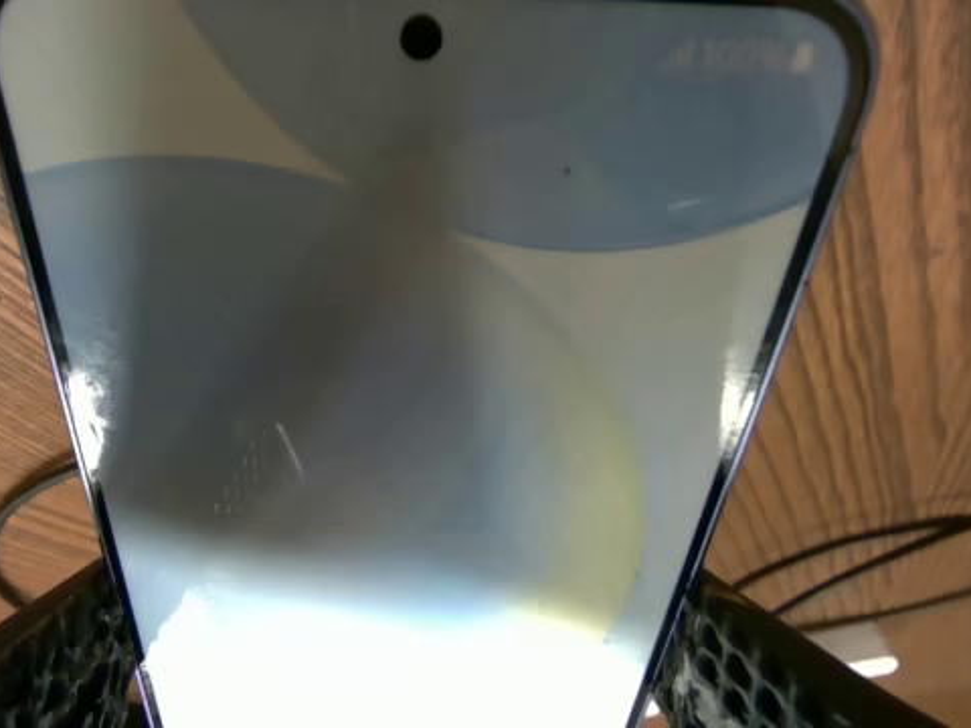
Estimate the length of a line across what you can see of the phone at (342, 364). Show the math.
Physical size ≈ 7.7 cm
Opposite edges: (53, 364), (773, 364)
Apparent size = 773 - 53 = 720 px
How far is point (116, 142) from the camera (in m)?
0.059
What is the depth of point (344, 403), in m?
0.072
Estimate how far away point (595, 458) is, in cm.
7.5
